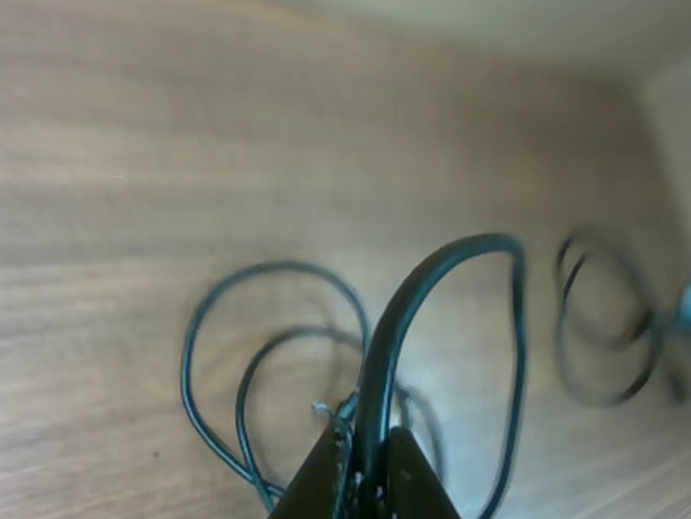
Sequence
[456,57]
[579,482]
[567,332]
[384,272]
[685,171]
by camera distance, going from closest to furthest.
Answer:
[384,272]
[579,482]
[567,332]
[456,57]
[685,171]

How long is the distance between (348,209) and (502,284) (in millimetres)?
181

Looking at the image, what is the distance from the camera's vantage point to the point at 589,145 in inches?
27.67

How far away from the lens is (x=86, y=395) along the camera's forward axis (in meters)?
0.328

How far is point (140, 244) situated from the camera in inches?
14.56

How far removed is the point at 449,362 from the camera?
47.5cm

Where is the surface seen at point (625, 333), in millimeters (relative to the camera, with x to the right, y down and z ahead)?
(324, 86, 622)

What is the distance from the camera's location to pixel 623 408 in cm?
58.2

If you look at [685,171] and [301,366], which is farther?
[685,171]

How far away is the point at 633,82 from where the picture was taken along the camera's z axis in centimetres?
79.5

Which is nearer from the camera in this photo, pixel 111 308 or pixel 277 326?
pixel 111 308

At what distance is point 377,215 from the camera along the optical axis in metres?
0.484

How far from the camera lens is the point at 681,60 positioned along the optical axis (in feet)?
2.458

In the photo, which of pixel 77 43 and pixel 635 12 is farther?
pixel 635 12

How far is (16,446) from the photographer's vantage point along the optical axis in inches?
11.96

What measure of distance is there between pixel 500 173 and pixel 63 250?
0.428 m

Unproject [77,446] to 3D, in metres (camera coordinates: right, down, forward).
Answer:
(-0.150, 0.105, 0.318)

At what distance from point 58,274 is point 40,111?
109 millimetres

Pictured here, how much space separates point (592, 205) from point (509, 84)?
0.181 m

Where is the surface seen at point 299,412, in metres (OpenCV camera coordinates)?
(-0.032, 0.107, 0.392)

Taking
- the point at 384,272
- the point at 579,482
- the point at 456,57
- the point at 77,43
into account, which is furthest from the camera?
the point at 456,57

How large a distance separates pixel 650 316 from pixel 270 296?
503 mm

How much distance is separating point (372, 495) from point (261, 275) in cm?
33.0
